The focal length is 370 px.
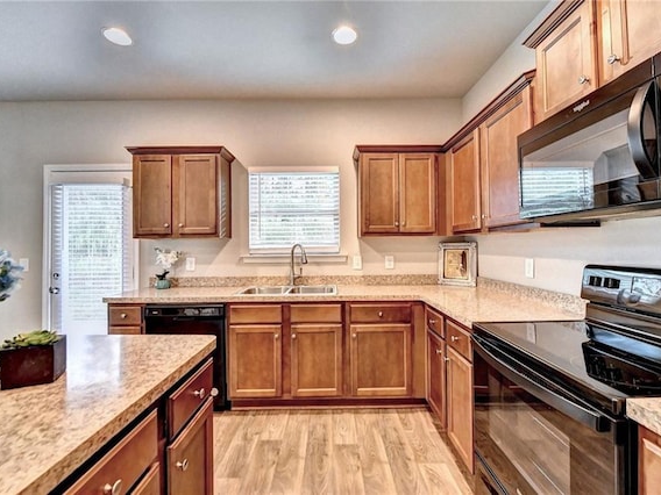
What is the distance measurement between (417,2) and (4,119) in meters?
3.94

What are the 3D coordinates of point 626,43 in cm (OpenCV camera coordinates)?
(99, -68, 124)

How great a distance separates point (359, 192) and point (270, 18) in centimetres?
162

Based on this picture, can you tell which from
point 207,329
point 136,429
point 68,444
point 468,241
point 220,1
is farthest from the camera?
point 468,241

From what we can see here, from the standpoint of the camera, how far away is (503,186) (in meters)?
2.16

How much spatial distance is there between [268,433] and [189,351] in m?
1.52

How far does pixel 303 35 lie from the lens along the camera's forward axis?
251 cm

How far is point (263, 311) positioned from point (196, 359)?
157cm

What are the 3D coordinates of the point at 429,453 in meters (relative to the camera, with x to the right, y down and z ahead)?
(0.62, 1.28, 2.29)

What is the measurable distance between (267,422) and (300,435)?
1.09 feet

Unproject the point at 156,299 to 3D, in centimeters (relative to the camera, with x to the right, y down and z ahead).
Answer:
(-135, 40, 284)

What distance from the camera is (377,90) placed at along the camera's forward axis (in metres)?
3.36

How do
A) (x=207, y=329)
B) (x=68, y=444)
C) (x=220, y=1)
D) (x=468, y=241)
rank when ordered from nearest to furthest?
(x=68, y=444) < (x=220, y=1) < (x=207, y=329) < (x=468, y=241)

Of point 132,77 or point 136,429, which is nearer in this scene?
point 136,429

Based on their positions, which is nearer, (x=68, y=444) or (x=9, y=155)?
(x=68, y=444)

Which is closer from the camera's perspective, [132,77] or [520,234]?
[520,234]

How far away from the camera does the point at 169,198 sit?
317 cm

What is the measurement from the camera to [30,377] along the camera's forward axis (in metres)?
1.00

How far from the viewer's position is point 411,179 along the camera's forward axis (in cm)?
321

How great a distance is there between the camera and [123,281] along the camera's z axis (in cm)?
353

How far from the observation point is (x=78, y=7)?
2226 millimetres

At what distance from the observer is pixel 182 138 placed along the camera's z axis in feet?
11.7

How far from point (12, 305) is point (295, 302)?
112 inches
